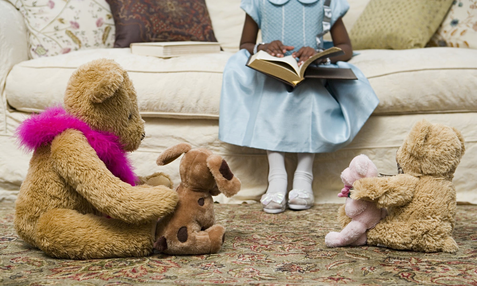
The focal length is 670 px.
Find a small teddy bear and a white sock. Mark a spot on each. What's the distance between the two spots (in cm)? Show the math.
Small teddy bear: at (417, 192), depth ≈ 162.8 cm
White sock: at (276, 172), depth ≈ 217.3 cm
Difference across the image ≈ 31.3 cm
Depth difference = 217.3 − 162.8 = 54.5 cm
Distance = √(difference across the image² + depth difference²) = √(31.3² + 54.5²) = 62.8 cm
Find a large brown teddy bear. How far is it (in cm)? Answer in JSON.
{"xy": [88, 172], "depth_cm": 153.3}
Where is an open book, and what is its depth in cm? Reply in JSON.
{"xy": [295, 71], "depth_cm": 203.2}
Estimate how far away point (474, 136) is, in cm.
222.0
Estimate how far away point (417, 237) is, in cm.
161.5
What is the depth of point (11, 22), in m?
2.447
